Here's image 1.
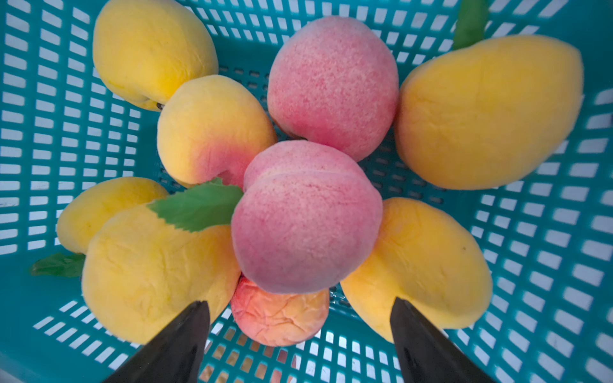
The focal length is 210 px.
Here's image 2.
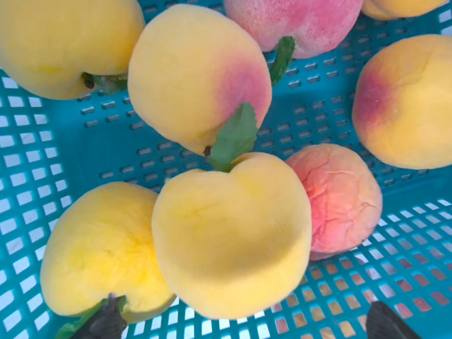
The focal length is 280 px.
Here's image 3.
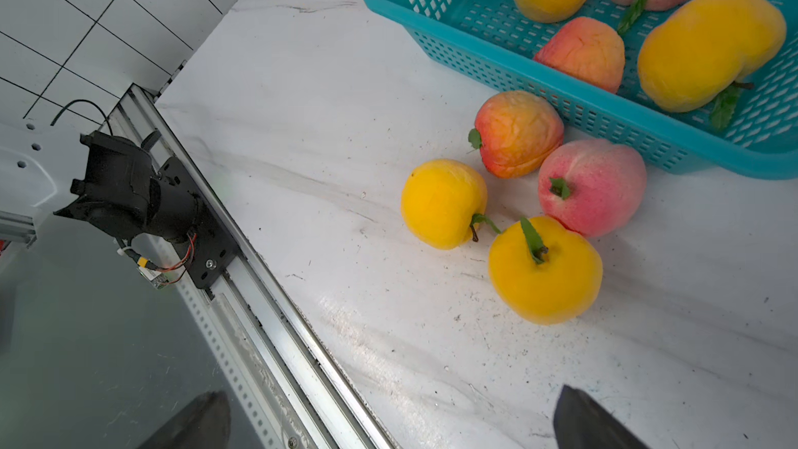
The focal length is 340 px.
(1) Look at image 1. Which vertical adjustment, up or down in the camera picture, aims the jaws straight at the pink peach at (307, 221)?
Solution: up
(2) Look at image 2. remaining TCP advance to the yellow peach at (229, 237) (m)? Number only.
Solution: 0.023
